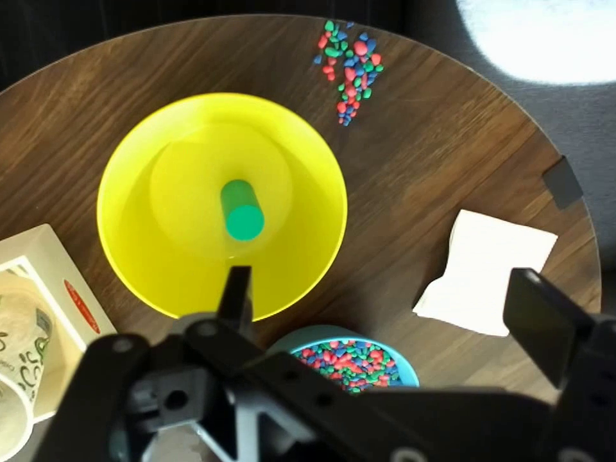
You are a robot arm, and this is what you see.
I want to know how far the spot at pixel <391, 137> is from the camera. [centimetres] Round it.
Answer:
41
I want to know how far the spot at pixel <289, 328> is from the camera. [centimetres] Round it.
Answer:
46
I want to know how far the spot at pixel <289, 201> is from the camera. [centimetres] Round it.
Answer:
40
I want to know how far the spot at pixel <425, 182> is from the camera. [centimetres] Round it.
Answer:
43
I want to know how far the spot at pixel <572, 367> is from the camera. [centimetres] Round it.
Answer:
10
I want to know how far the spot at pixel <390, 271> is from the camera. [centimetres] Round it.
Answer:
46
